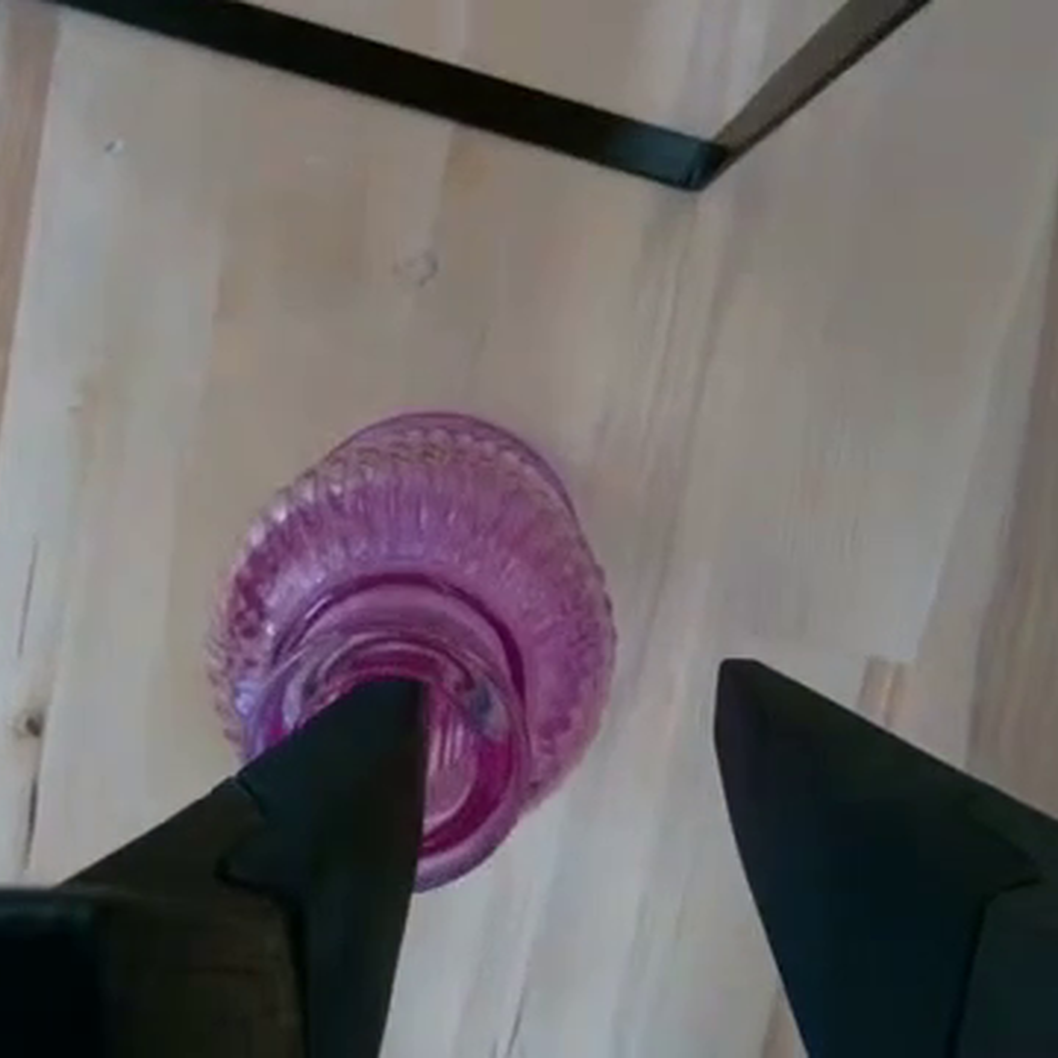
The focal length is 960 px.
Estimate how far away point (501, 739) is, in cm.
11.2
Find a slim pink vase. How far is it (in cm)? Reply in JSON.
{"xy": [418, 574], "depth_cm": 11.9}
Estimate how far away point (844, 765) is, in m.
0.077
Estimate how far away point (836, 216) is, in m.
0.213
